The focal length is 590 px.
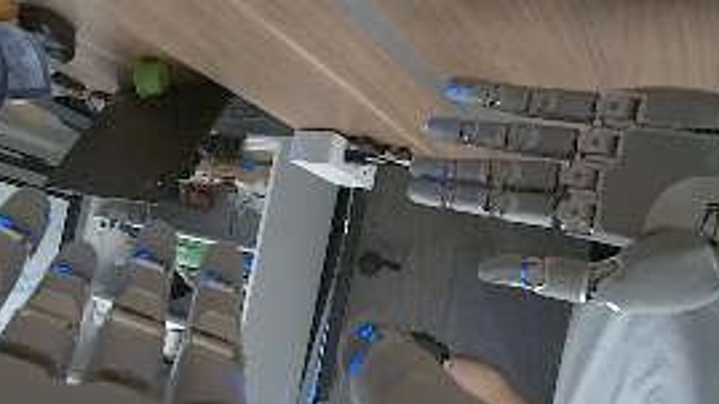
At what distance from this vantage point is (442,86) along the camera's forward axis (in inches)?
24.46

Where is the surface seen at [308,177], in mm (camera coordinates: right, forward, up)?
(-185, 2010, 72)

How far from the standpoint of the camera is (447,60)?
0.554m

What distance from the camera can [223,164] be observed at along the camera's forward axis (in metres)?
2.055

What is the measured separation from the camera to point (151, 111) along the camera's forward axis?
2.749 ft

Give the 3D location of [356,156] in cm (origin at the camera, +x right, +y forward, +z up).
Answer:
(-1.1, 85.5, 5.7)

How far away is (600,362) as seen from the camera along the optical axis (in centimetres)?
148.8

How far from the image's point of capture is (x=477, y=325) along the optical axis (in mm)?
1931

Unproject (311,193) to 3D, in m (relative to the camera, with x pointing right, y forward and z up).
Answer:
(-0.176, 2.014, 0.022)

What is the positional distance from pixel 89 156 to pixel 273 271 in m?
1.107

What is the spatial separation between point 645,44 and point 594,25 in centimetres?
4.4

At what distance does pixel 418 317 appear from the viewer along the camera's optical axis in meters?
2.003

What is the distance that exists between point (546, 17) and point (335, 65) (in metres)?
0.212

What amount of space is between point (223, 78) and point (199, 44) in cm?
10.2

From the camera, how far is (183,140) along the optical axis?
0.757 metres

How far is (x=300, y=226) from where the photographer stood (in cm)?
199.2
